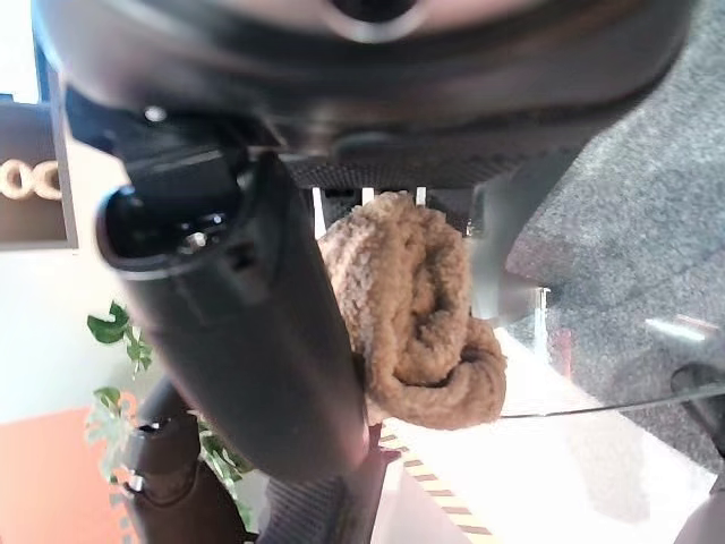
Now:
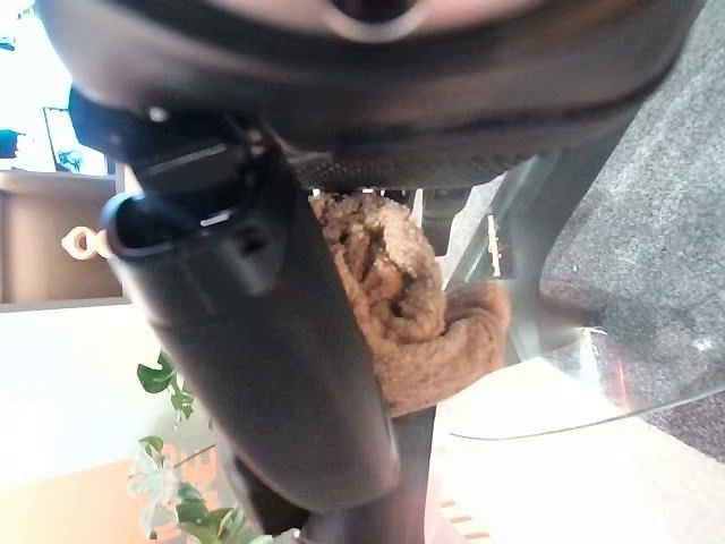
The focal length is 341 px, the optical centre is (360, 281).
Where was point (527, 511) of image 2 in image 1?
[472, 461]
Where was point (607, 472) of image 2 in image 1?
[547, 431]
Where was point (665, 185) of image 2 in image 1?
[639, 164]
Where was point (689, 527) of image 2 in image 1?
[614, 485]
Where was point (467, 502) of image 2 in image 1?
[419, 450]
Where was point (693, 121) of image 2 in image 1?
[677, 99]
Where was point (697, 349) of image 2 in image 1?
[644, 330]
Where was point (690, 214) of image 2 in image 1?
[658, 197]
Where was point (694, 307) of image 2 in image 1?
[648, 290]
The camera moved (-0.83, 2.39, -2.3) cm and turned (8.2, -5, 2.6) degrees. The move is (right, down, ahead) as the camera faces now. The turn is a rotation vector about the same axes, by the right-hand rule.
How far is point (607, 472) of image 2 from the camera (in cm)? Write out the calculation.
Same point in image 1: (547, 431)
Lens distortion: small
Corrected for the turn = (547, 431) rotated by (-8.2, 5, -2.6) degrees = (614, 494)
Disparity in y = 494 - 472 = 22 px
Pixels from centre = 494 - 281 = 213 px
Depth = (focal length · move down - pixels from centre · move ahead) / disparity = (341 · 2.39 - 213 · (-2.3)) / 22 = (814.99 - (-489.9)) / 22 = 1304.89 / 22 = 59.3 cm
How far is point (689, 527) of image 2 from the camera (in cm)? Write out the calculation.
Same point in image 1: (614, 485)
Lens distortion: too large to triangulate
Depth ≈ 49.3 cm
